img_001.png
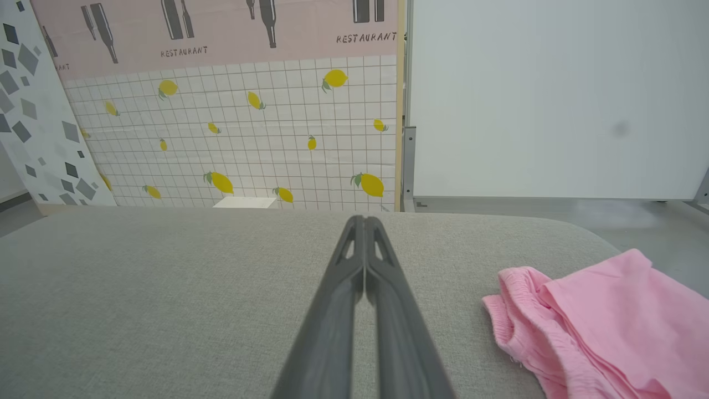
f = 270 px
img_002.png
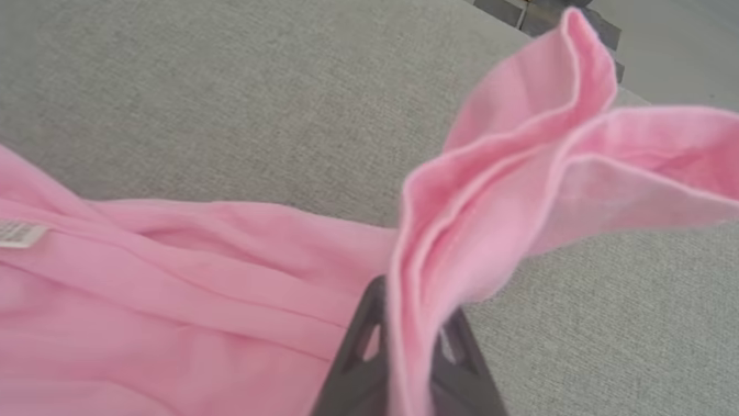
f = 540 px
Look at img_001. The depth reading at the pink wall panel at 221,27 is 33.0 in.
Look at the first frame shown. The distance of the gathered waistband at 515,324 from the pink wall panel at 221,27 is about 40.8 in.
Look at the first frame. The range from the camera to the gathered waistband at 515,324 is 9.0 in.
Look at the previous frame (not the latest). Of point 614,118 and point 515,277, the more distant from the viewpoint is point 614,118.
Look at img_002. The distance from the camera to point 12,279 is 6.9 in.
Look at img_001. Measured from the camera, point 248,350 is 9.7 in away.
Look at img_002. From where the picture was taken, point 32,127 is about 8.8 in away.
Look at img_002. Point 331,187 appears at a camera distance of 9.6 in.
